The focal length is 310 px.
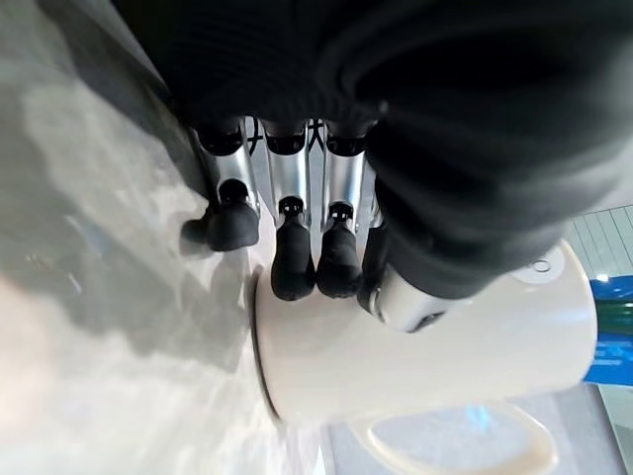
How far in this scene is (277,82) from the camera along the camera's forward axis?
0.220 feet

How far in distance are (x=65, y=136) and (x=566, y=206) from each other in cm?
8.4

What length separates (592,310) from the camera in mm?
134

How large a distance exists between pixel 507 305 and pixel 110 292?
0.150 m

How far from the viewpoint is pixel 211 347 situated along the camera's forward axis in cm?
10.2

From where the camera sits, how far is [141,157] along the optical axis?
7.4 cm

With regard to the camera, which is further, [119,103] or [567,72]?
[119,103]

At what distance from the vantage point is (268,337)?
14.5 centimetres

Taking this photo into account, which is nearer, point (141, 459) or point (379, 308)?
point (141, 459)

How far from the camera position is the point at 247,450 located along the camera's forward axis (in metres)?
0.119

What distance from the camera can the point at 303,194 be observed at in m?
0.150

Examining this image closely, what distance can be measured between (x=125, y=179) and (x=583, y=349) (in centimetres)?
17.9

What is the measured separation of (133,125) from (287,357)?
4.27 inches

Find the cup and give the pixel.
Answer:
[446,356]

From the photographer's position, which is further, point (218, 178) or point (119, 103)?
point (218, 178)

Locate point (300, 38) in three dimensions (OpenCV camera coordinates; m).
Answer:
(-0.004, -0.038, 0.055)

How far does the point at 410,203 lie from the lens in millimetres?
67

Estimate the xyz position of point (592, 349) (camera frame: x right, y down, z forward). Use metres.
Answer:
(0.118, 0.040, 0.136)
